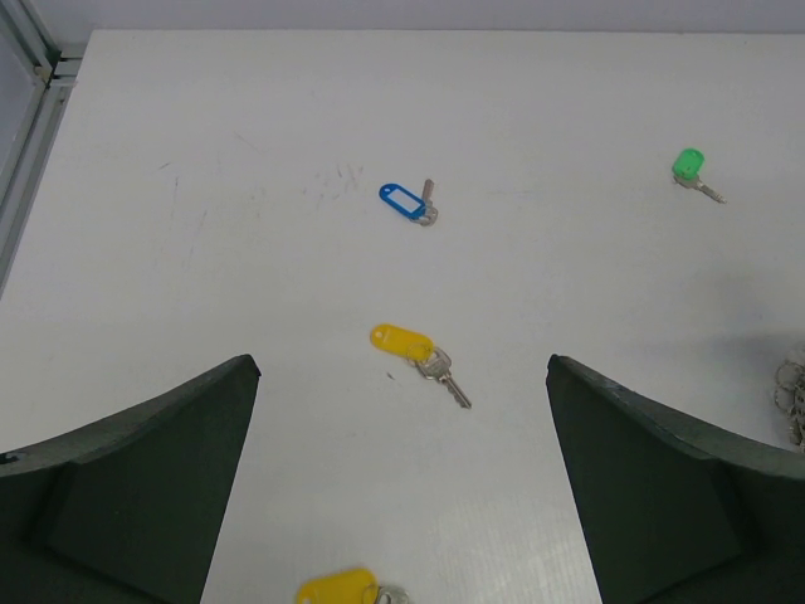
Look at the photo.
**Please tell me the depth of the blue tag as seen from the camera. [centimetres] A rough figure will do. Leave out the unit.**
44

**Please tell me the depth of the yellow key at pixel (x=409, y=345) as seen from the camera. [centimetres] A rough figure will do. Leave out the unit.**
37

